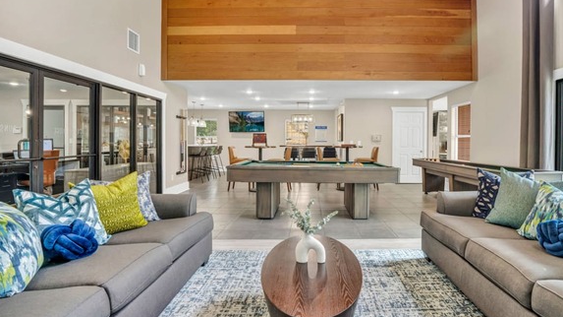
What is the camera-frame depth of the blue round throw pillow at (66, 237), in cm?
162.3
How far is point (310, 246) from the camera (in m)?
1.717
